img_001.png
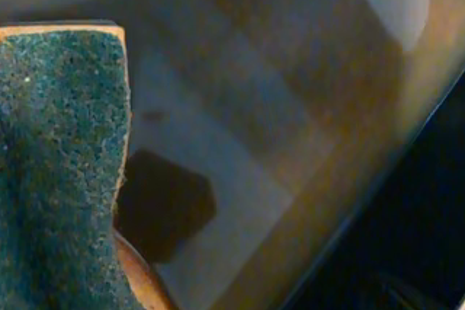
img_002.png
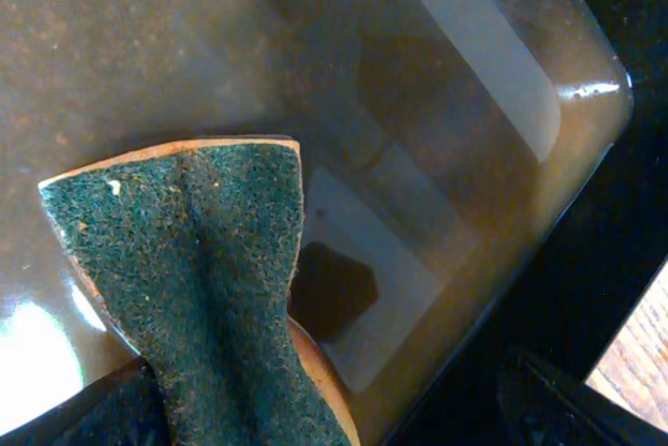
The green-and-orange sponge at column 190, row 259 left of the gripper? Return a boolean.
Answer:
True
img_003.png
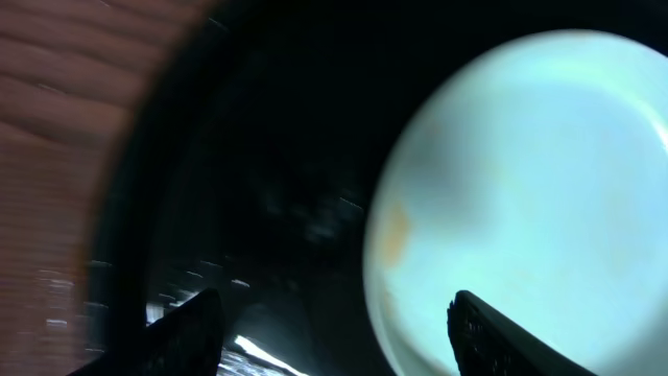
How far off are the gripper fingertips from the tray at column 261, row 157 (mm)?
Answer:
77 millimetres.
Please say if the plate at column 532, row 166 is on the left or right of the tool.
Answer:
Right.
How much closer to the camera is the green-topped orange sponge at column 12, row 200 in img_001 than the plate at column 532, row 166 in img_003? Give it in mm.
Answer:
76 millimetres.
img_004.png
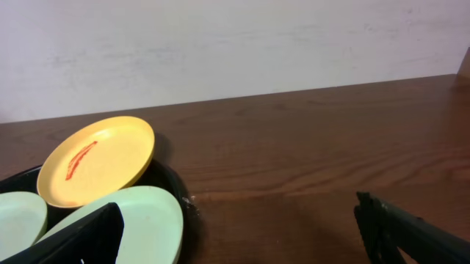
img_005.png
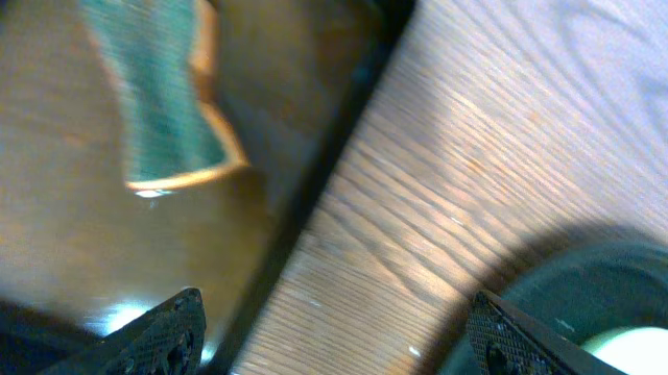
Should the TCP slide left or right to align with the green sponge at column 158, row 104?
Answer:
Left.
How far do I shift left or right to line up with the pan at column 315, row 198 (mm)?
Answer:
Left: 13 millimetres.
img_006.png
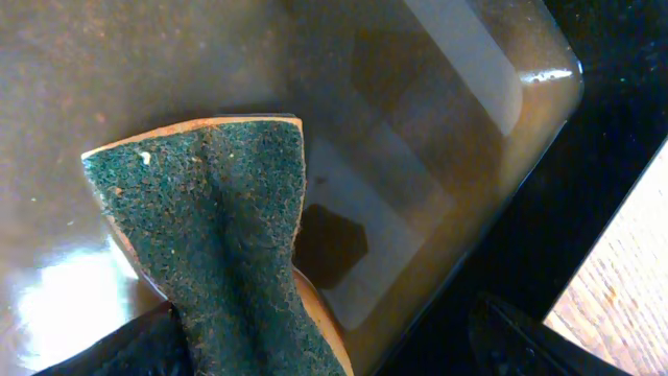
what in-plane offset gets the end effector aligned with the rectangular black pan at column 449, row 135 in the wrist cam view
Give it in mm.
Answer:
Right: 46 millimetres, up: 31 millimetres.
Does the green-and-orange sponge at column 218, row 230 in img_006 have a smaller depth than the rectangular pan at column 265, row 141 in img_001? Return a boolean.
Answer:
True
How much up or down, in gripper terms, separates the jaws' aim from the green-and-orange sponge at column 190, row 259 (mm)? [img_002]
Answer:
Up: 30 millimetres.
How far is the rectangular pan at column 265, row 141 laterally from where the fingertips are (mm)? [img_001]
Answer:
Right: 26 millimetres.
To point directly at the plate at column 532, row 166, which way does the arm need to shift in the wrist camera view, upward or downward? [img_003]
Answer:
Up.
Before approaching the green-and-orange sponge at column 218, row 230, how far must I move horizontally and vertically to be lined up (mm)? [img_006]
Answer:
Left: 29 millimetres, up: 26 millimetres.
